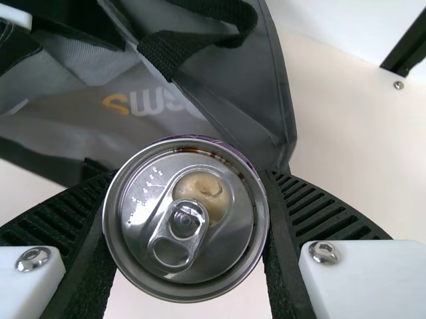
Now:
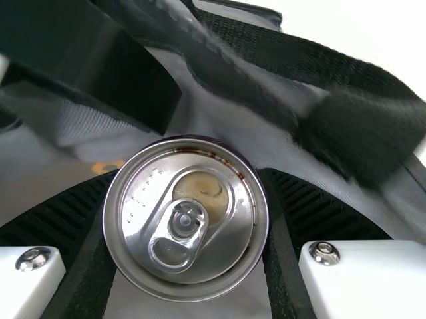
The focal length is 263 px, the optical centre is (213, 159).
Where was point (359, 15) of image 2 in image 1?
out of view
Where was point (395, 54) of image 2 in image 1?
out of view
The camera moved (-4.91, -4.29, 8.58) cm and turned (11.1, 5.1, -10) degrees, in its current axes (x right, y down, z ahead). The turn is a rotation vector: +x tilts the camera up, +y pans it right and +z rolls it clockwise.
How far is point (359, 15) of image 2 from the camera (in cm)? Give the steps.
Same point in image 1: out of view, so can't triangulate
Estimated depth ≈ 28.4 cm
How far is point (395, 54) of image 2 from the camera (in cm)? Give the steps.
Same point in image 1: out of view, so can't triangulate
Estimated depth ≈ 28.4 cm
